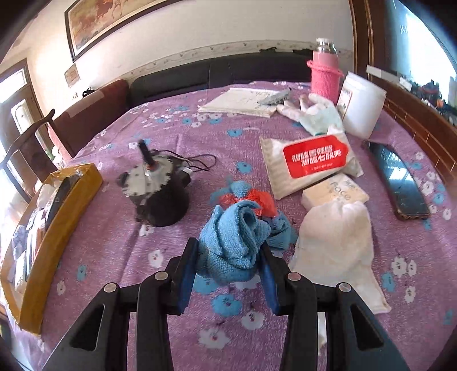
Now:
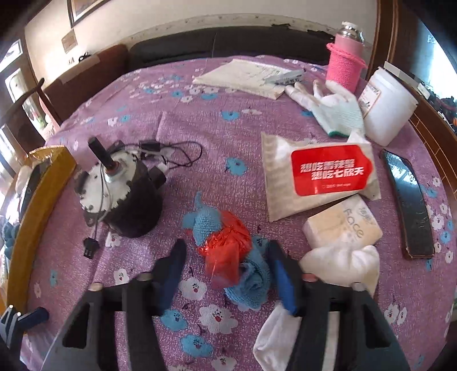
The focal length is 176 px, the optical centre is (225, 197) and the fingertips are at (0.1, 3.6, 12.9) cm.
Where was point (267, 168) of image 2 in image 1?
[267, 163]
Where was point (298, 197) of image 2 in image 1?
[294, 180]
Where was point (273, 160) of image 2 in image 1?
[271, 157]
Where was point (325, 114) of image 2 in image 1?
[310, 122]
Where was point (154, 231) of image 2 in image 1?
[184, 219]
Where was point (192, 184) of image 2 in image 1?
[212, 182]
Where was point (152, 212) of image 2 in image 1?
[181, 205]
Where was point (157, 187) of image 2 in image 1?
[184, 186]
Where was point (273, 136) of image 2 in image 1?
[268, 139]
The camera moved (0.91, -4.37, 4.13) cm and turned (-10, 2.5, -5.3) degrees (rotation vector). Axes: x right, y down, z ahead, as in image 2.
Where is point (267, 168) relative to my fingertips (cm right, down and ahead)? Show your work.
Match in image 1: (267, 163)
Lens distortion: small
Without the rotation = (267, 163) rotated by (10, -2.5, 5.3) degrees = (265, 134)
Disparity in y = 134 − 168 = -34 px
Pixels from centre = 134 − 197 = -63 px
Depth = (focal length × move down − pixels from centre × move ahead) ÷ disparity = (176 × (-4.37) − (-63) × 4.13) ÷ (-34) = (-769.12 − (-260.19)) ÷ (-34) = -508.93 ÷ (-34) = 15.0 cm
Right of the camera = (x − centre x) × depth ÷ focal length = (267 − 225) × 15.0 ÷ 176 = 3.6 cm
Down from the camera = (y − centre y) × depth ÷ focal length = (168 − 197) × 15.0 ÷ 176 = -2.5 cm
Offset = (right, down, depth) − fingertips = (3.6, -2.5, 15.0) − (0.1, 3.6, 12.9) = (3.5, -6.1, 2.1) cm
Is that point where the fingertips would close? no
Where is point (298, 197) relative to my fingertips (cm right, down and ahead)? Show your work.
Match in image 1: (294, 180)
Lens distortion: small
Without the rotation = (294, 180) rotated by (10, -2.5, 5.3) degrees = (290, 155)
Disparity in y = 155 − 197 = -42 px
Pixels from centre = 155 − 197 = -42 px
Depth = (focal length × move down − pixels from centre × move ahead) ÷ disparity = (176 × (-4.37) − (-42) × 4.13) ÷ (-42) = (-769.12 − (-173.46)) ÷ (-42) = -595.66 ÷ (-42) = 14.2 cm
Right of the camera ≈ 6.3 cm
Down from the camera ≈ 0.1 cm
Offset = (right, down, depth) − fingertips = (6.3, 0.1, 14.2) − (0.1, 3.6, 12.9) = (6.2, -3.5, 1.3) cm
Is that point where the fingertips would close? no
